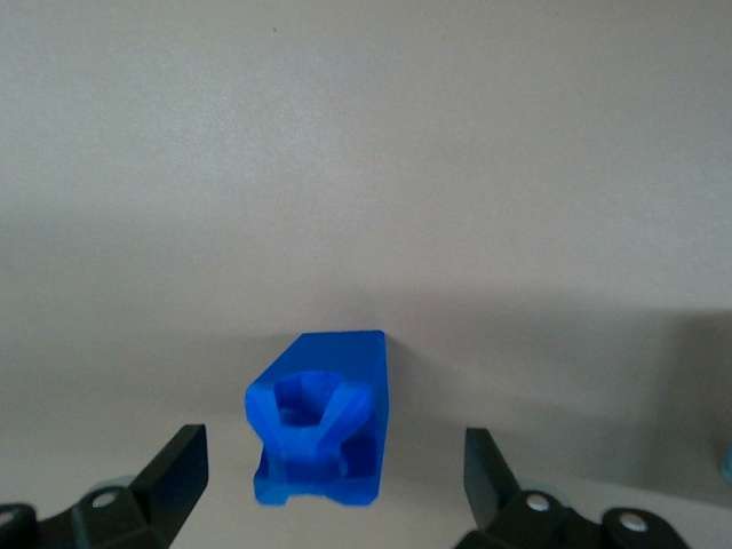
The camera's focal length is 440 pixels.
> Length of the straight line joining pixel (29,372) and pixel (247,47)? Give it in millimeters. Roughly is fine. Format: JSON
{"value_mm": 210}
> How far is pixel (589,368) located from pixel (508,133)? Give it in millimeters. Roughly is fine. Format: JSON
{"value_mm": 123}
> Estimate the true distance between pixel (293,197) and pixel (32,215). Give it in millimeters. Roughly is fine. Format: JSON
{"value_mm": 140}
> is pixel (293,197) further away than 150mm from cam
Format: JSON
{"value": true}
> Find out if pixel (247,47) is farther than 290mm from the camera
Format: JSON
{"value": false}
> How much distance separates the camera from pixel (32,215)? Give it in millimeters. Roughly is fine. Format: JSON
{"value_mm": 230}
